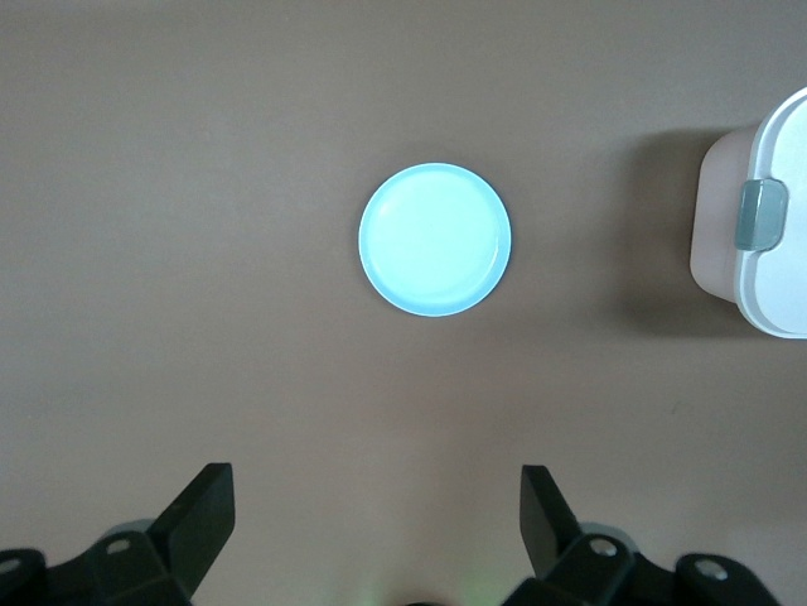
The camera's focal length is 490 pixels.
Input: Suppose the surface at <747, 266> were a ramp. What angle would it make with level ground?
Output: 40 degrees
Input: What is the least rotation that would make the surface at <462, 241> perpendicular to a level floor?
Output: 88 degrees
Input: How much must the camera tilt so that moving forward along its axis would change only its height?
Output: 11 degrees
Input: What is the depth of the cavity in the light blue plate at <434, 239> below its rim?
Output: 1.0 cm
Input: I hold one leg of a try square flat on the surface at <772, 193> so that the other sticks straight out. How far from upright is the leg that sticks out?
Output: 2 degrees
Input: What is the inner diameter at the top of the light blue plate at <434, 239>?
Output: 17.0 cm
